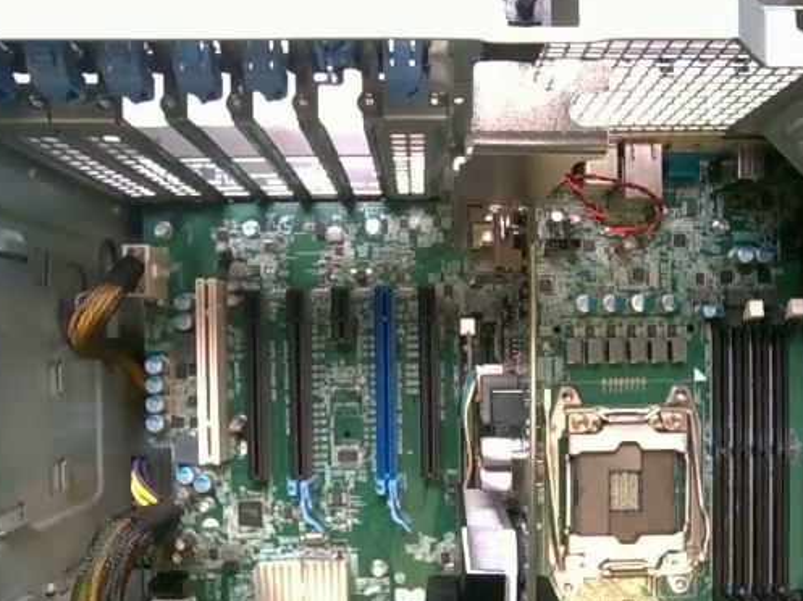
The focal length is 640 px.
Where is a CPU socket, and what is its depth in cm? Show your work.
Pixel: (626, 467)
Edges: (627, 407), (627, 572)
Size in the image = 572 - 407 = 165 px
True size: about 8.0 cm
Depth = focal length * true size / size in the image = 640 * 8.0 / 165 = 31.0 cm
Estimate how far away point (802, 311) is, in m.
0.29
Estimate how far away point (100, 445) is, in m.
0.28
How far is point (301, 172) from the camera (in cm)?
26.5
